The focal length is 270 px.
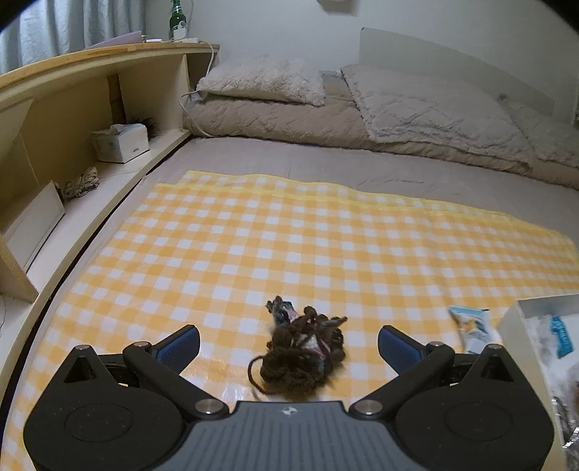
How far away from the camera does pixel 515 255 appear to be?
1.240 ft

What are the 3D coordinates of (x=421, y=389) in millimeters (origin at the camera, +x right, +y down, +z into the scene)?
(39, 37, 67)

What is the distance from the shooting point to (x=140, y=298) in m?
0.29

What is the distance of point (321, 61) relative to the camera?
0.85 meters

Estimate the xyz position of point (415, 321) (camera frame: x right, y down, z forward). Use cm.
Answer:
(15.3, 6.9, 29.8)

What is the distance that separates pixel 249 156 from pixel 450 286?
0.52 m

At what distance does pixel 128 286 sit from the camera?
0.976ft

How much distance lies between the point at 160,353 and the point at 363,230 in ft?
1.24

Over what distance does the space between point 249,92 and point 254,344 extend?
2.300 feet

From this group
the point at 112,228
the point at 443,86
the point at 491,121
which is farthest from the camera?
the point at 443,86

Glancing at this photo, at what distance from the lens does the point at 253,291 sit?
12.42 inches

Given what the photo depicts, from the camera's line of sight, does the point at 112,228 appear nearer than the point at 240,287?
No

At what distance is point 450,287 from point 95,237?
563mm

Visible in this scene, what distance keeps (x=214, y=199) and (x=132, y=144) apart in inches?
12.58

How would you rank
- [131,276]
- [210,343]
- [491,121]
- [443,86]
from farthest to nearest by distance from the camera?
[443,86] → [491,121] → [131,276] → [210,343]

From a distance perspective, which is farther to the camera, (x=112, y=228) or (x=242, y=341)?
(x=112, y=228)

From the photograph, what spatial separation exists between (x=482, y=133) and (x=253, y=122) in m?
0.75

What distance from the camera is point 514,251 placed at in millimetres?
385

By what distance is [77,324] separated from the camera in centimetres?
24.2

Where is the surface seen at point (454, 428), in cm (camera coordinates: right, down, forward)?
(3.9, 3.8, 4.6)

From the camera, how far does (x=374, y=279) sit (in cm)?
34.8

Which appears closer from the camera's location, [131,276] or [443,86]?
[131,276]

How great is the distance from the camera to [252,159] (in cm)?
60.4
